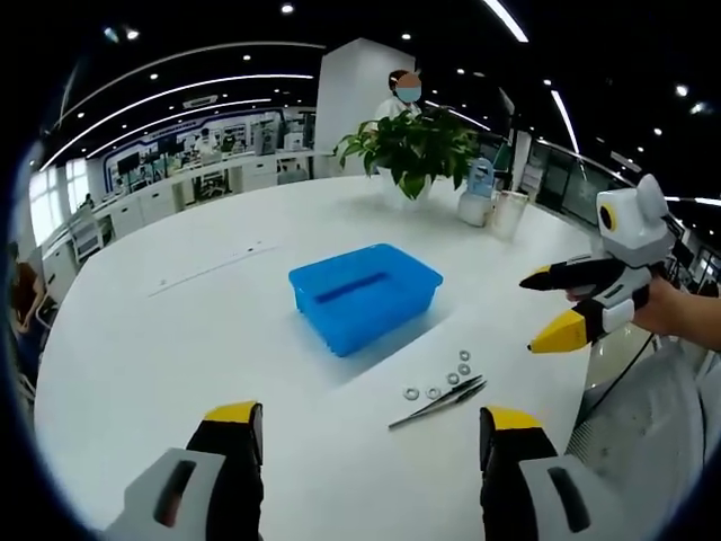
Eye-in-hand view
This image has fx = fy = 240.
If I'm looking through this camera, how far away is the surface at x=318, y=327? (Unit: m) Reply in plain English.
The surface at x=318, y=327 sits 0.265 m from the camera.

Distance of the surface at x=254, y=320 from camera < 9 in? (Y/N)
N.

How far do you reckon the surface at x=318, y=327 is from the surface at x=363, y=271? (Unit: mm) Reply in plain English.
The distance from the surface at x=318, y=327 to the surface at x=363, y=271 is 132 mm.

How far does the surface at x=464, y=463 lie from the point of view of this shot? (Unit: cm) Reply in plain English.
The surface at x=464, y=463 appears at a camera distance of 16.2 cm.

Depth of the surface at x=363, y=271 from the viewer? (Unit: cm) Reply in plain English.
The surface at x=363, y=271 lies at roughly 36.4 cm from the camera.

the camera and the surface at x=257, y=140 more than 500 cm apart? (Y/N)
N.

